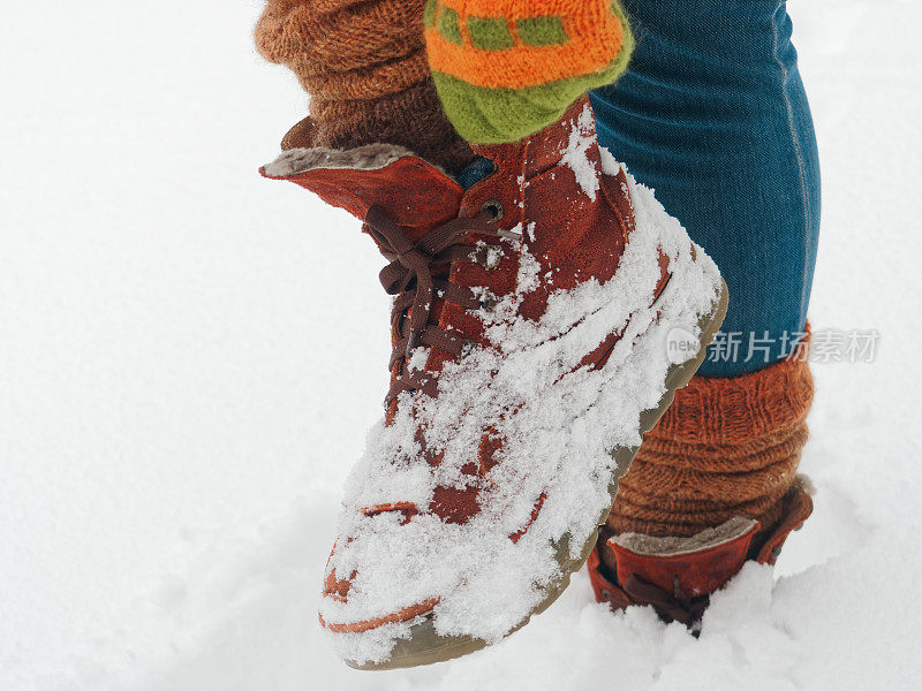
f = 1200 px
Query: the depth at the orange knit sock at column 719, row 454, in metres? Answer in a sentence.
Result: I'd say 0.634 m.
